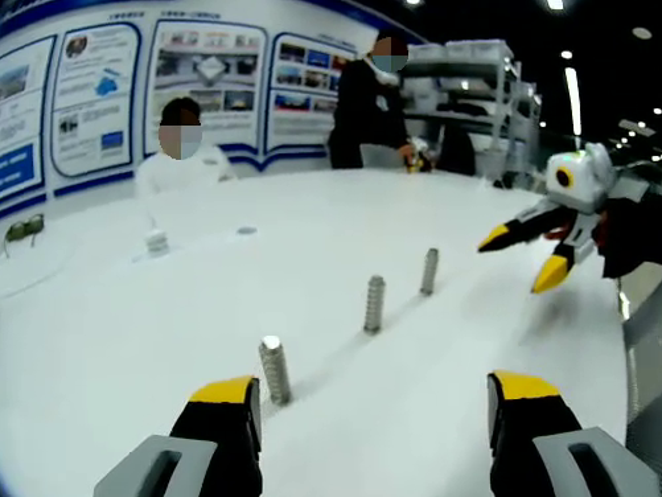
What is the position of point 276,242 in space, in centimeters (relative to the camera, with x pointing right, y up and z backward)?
(-8.9, 1.0, -45.5)

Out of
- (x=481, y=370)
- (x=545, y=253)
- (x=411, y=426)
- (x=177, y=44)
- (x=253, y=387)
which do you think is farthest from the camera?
(x=177, y=44)

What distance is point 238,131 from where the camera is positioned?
2.001 m

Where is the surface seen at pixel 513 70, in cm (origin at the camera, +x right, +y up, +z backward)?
(162.3, 167.8, -180.1)

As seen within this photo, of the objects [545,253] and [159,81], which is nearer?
[545,253]

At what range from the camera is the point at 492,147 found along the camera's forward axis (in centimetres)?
199.9

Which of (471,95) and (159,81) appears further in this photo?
(471,95)

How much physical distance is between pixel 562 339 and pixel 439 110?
8.259ft

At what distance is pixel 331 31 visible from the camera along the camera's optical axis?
2.079 m

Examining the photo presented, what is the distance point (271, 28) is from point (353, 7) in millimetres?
1014

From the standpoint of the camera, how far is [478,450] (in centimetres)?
13.1

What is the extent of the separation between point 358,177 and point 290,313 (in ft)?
3.076

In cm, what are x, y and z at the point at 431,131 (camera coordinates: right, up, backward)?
(123.8, 149.5, -317.5)

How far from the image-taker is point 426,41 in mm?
2867

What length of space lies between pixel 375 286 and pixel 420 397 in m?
0.100

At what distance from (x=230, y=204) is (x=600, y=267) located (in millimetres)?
887

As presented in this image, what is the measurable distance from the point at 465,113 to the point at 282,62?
1.631 metres

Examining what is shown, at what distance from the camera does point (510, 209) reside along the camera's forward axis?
0.814 meters

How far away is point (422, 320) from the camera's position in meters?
0.272

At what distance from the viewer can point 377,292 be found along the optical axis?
23.7cm

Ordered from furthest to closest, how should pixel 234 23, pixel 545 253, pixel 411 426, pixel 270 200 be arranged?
pixel 234 23, pixel 270 200, pixel 545 253, pixel 411 426

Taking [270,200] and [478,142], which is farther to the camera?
[478,142]

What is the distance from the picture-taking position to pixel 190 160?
3.725 ft
